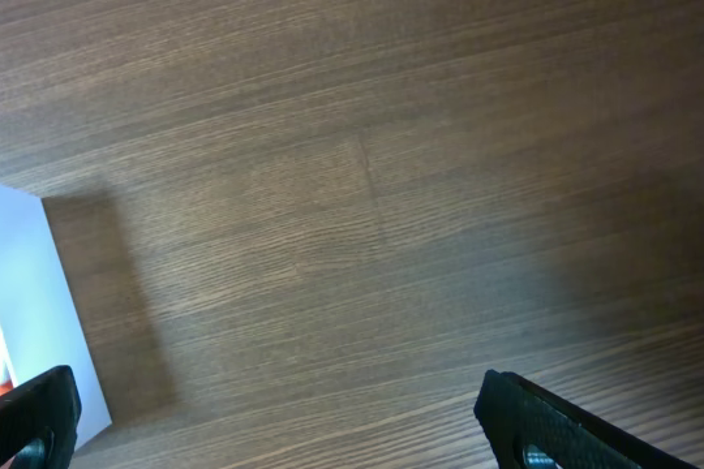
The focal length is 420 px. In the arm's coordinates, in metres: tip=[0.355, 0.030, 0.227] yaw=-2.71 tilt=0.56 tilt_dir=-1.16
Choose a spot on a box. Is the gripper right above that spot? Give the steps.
Box: pixel (14, 249)
Going straight down, the gripper lands at: (288, 319)
Offset right in the picture ≈ -0.186 m
Offset up in the picture ≈ 0.048 m
Picture right, in the arm's axes = (cos(yaw), sin(yaw)) = (cos(-2.71), sin(-2.71)) = (-0.908, -0.418)
Picture up, in the arm's axes = (-sin(yaw), cos(yaw)) = (0.418, -0.908)
Move = offset right · picture right + offset up · picture up = -0.186 · (-0.908, -0.418) + 0.048 · (0.418, -0.908) = (0.189, 0.034) m
Goal = tip + move = (0.355, 0.030) + (0.189, 0.034) = (0.544, 0.064) m
Distance to move = √(0.189² + 0.034²) = 0.192 m
Lined up (within 0.02 m)? 0.192 ≥ 0.02, so no
